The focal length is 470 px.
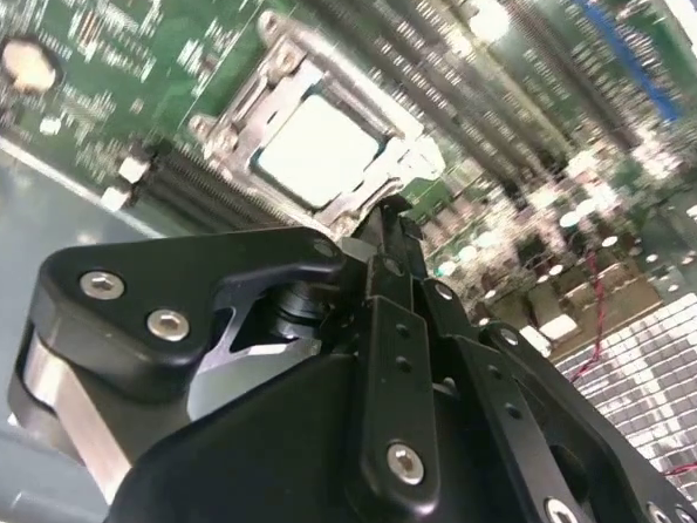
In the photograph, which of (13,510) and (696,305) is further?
(13,510)

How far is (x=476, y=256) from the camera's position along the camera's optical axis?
0.828ft

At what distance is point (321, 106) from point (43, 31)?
118 millimetres

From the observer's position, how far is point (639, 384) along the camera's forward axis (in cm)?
20.9

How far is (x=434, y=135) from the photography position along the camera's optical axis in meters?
0.21

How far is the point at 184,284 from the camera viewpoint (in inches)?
3.27

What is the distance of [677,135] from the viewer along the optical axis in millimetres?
204

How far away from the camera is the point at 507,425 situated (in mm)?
78

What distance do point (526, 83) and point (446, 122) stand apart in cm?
3.6

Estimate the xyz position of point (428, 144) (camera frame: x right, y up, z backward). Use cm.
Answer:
(3.7, 5.3, -21.2)

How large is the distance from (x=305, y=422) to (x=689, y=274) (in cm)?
22.1

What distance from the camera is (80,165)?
0.23 meters

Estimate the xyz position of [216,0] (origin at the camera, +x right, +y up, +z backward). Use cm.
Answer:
(-5.2, 10.2, -18.0)

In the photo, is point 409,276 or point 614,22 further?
point 614,22

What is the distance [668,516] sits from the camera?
0.257 feet

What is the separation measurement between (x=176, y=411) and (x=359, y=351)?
0.113ft

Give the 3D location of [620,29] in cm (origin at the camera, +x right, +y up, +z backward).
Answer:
(9.5, 8.1, -15.8)

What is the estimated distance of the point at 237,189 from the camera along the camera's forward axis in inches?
9.14

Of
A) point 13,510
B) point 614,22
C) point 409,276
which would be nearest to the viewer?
point 409,276

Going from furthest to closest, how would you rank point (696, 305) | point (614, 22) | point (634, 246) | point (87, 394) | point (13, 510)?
point (13, 510), point (634, 246), point (696, 305), point (614, 22), point (87, 394)

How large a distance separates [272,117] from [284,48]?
0.096 feet

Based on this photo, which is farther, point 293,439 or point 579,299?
point 579,299

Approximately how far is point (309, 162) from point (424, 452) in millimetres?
166
